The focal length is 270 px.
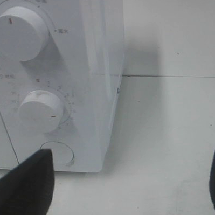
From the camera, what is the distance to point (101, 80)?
0.28m

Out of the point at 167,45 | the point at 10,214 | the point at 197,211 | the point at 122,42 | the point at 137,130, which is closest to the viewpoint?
the point at 10,214

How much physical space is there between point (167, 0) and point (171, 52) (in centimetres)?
42.2

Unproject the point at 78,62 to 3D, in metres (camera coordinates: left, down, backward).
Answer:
(0.024, -0.038, -0.227)

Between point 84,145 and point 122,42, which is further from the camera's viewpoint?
point 122,42

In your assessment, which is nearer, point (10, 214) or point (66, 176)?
point (10, 214)

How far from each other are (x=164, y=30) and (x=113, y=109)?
404mm

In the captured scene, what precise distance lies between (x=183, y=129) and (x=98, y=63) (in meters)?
0.18

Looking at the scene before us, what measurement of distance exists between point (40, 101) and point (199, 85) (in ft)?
1.08

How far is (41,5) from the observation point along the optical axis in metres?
0.20

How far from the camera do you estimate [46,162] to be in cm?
11.1

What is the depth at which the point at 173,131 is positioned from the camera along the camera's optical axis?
0.38 meters

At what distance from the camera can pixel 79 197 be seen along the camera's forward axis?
0.30 m

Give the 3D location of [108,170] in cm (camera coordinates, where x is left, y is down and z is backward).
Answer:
(-0.2, 7.7, -33.2)

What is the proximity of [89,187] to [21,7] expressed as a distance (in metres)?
0.20

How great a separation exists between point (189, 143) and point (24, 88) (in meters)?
0.23

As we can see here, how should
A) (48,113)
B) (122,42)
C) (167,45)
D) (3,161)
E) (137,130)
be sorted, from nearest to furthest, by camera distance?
1. (48,113)
2. (3,161)
3. (137,130)
4. (122,42)
5. (167,45)

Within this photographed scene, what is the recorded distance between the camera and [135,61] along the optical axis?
562 millimetres

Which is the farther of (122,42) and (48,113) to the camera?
(122,42)

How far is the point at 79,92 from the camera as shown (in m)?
0.24

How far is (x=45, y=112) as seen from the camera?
0.796 feet

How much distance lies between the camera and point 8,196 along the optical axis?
0.08 meters

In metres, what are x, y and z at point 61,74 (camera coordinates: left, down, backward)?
(0.039, -0.029, -0.236)
